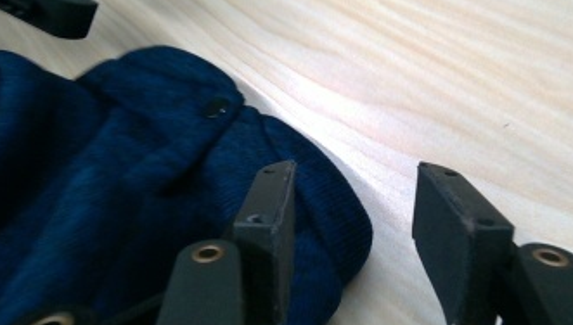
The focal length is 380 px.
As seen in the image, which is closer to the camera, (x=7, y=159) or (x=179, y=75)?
(x=7, y=159)

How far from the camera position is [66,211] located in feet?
0.42

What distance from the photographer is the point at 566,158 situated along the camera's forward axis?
155mm

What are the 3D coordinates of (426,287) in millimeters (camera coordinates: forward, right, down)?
(143, 55, 49)

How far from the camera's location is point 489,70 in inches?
7.24

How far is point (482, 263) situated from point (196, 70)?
15.7 cm

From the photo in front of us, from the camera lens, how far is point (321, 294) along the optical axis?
0.11 meters

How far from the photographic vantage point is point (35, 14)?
0.16 meters

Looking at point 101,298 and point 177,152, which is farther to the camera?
point 177,152

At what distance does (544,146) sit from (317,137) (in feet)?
0.34

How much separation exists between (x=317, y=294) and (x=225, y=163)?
0.205 feet

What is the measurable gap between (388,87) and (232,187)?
10.1cm

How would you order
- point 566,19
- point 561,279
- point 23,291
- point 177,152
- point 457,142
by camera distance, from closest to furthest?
point 561,279 → point 23,291 → point 177,152 → point 457,142 → point 566,19

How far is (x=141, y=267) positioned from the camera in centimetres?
12.6

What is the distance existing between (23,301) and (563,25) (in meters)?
0.26

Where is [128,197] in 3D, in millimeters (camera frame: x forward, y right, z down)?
(139, -56, 13)

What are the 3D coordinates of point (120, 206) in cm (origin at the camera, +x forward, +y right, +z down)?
(13.5, -5.7, 1.5)

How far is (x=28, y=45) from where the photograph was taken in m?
0.26

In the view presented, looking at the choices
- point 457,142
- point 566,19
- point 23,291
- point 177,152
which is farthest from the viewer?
point 566,19

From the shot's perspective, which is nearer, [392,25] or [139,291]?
[139,291]

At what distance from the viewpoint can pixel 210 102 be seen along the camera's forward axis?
0.17 meters

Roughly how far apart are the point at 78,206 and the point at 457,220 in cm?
11.6

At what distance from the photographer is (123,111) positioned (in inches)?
7.05
